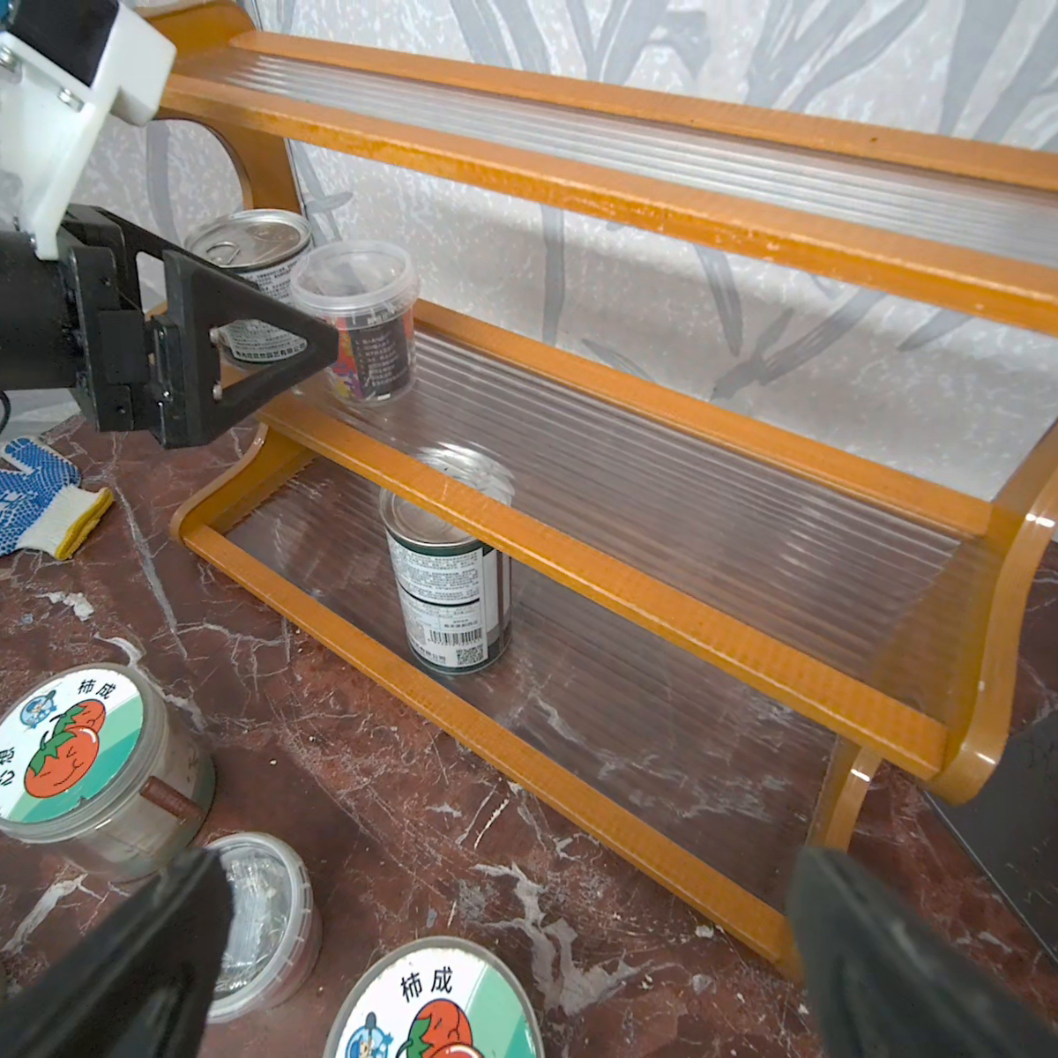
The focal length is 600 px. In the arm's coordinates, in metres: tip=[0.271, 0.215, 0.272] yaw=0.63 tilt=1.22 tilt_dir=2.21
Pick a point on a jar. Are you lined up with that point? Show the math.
Jar: at (94, 773)
Where the gripper would land if lowered vertically: (530, 1023)
Offset right in the image ≈ -0.210 m
Offset up in the image ≈ 0.090 m
Image right, in the arm's axes = (cos(yaw), sin(yaw)) = (cos(0.63), sin(0.63)) = (0.808, 0.589)
Image up, in the arm's axes = (-sin(yaw), cos(yaw)) = (-0.589, 0.808)
Move = offset right × image right + offset up × image up = -0.210 × (0.808, 0.589) + 0.090 × (-0.589, 0.808) = (-0.223, -0.051) m
Goal = tip + move = (0.271, 0.215) + (-0.223, -0.051) = (0.048, 0.164) m
Distance to move = √((-0.223)² + (-0.051)²) = 0.229 m
Lined up (within 0.02 m)? 0.229 ≥ 0.02, so no
